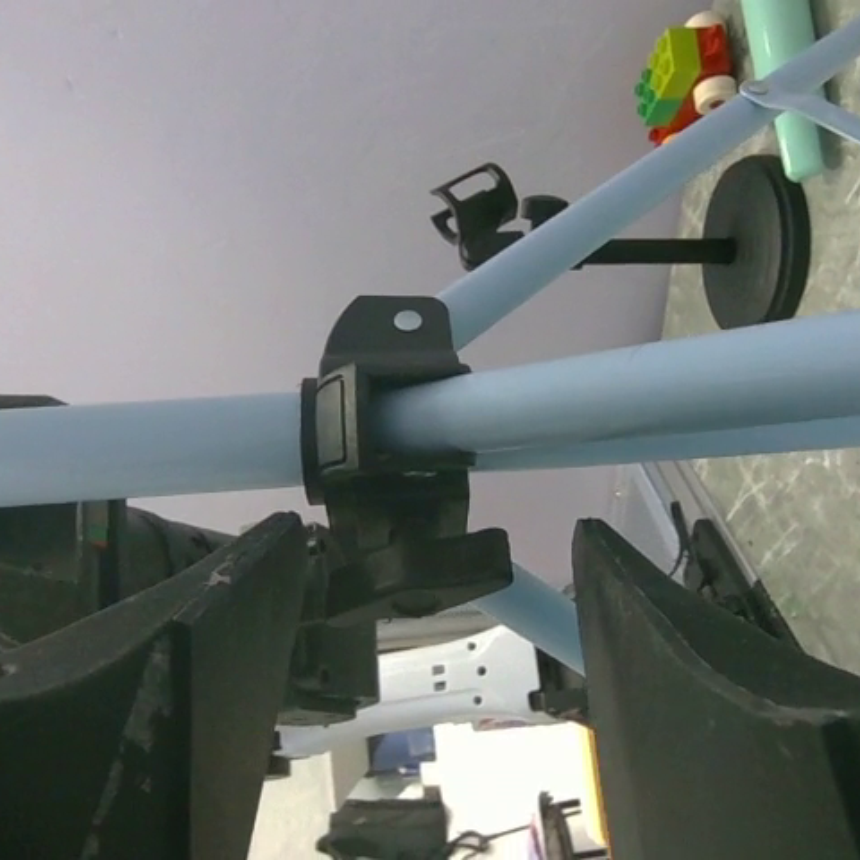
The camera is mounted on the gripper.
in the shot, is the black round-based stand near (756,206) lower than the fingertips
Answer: no
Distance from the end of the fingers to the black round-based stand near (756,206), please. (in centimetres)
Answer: ~38.5cm
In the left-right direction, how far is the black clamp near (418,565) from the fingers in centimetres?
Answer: left: 0.3cm
